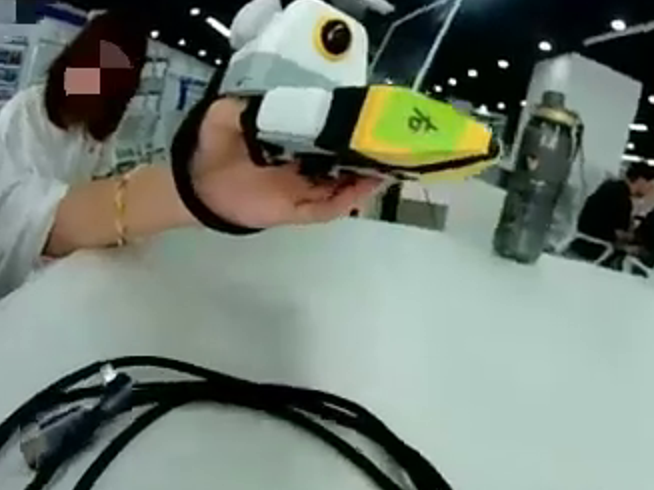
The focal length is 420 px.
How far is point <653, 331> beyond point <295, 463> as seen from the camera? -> Approx. 0.199 meters.
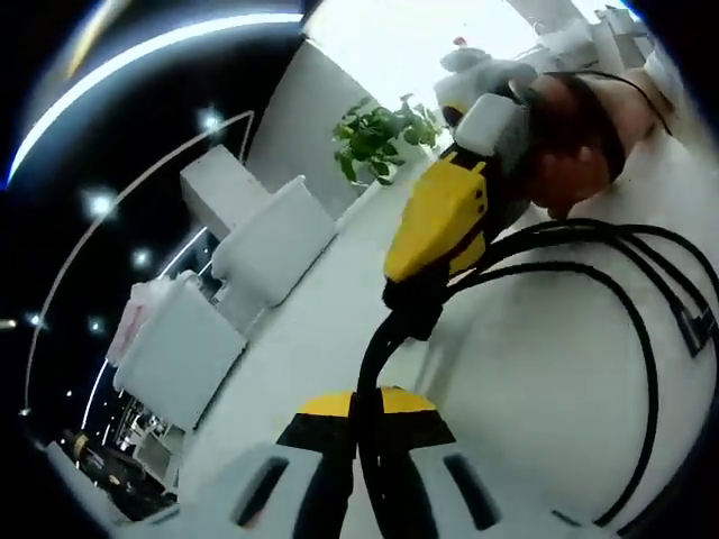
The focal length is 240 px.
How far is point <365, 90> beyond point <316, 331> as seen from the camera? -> Approx. 1.683 meters.
